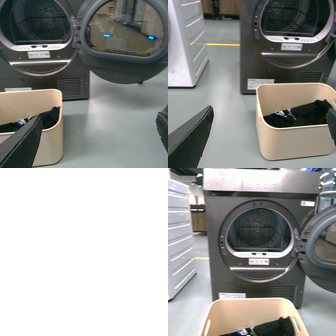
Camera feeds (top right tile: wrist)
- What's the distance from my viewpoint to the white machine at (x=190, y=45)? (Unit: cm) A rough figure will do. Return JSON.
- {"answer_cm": 94}
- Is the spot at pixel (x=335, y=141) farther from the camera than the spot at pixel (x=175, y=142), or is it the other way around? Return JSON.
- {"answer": "spot at pixel (x=335, y=141)"}
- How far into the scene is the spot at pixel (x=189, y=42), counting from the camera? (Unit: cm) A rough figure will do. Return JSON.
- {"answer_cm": 93}
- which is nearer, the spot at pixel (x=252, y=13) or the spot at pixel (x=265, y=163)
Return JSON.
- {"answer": "spot at pixel (x=265, y=163)"}
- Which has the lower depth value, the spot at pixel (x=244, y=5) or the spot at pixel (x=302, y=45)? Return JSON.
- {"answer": "spot at pixel (x=244, y=5)"}
